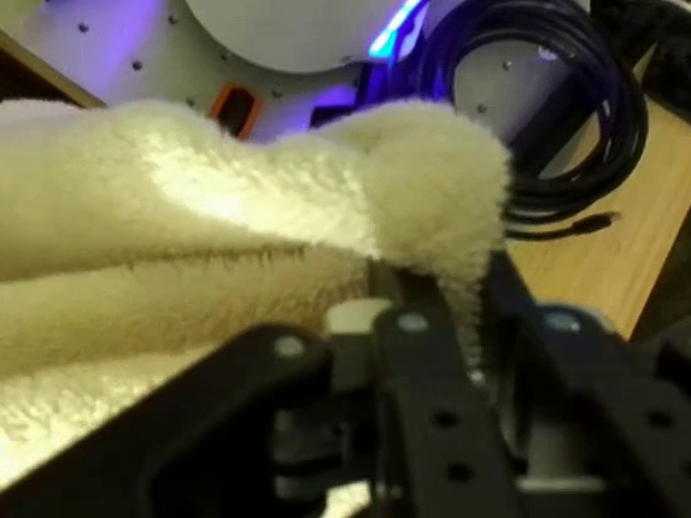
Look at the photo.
(1) I want to know how far the point at [536, 306] is from the camera. Use a full sentence.
Solution: The distance between the camera and the point at [536, 306] comes out to 14.1 centimeters.
(2) Pick the nearer of the point at [281, 352] and the point at [356, 265]. Use a full sentence.
Solution: Comparing the point at [281, 352] with the point at [356, 265], the nearer to the camera is the point at [281, 352].
(3) The point at [646, 487] vs the point at [124, 39], which is nearer the lens? Use a full sentence.
Solution: The nearer to the camera, of the point at [646, 487] and the point at [124, 39], is the point at [646, 487].
(4) From where this photo was taken, how far away is the point at [431, 364]? Use a full sentence.
Solution: The point at [431, 364] is at a depth of 11.8 centimeters.
(5) Where along the depth axis is the point at [182, 421], counting from the camera? Use a full sentence.
Solution: The distance from the camera to the point at [182, 421] is 10.5 centimeters.
(6) How far does the point at [646, 487] sit from the point at [536, 306]? Use a full sentence.
Solution: The 3D distance between the point at [536, 306] and the point at [646, 487] comes to 5.1 centimeters.
